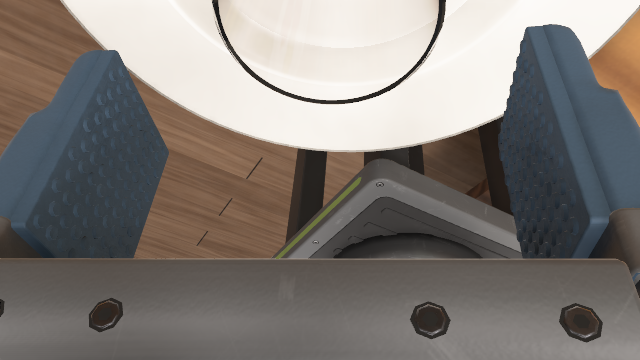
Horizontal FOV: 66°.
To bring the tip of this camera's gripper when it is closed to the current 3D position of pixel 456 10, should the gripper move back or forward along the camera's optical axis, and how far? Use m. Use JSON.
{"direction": "forward", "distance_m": 0.114}

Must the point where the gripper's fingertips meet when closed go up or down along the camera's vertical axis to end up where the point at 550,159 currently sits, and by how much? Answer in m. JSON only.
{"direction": "down", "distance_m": 0.017}

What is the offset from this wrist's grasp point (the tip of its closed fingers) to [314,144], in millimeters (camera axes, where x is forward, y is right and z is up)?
(177, -3, 1)

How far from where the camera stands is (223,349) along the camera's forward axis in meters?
0.063

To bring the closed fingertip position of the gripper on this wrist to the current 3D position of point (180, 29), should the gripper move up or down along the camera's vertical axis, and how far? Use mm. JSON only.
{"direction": "up", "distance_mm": 55}

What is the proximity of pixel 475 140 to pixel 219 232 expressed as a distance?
1108mm

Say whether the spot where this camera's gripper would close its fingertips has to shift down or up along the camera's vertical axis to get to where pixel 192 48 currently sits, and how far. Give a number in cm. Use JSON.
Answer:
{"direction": "up", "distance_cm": 4.8}

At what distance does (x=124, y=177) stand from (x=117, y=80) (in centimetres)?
2.4

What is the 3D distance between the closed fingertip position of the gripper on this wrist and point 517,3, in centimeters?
14.7

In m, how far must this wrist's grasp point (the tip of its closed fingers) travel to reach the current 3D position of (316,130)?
0.169

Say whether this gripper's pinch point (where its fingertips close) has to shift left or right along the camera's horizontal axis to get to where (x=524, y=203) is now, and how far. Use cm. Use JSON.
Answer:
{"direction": "right", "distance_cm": 4.6}

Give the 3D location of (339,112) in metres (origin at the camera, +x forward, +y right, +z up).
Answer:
(0.287, 0.011, 0.039)

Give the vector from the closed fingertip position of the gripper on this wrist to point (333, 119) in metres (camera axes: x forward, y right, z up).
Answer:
(0.161, 0.008, 0.014)

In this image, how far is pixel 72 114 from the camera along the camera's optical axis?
10.7 cm

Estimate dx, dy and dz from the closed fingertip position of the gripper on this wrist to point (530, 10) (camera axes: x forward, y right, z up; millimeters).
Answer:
(100, 98, 57)

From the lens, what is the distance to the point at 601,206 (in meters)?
0.078

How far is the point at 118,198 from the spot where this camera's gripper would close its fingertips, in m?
0.056

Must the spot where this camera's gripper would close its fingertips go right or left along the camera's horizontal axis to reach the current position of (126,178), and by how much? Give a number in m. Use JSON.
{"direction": "left", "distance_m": 0.048}

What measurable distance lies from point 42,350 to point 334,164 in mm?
1641

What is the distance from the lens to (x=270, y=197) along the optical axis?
187.4cm
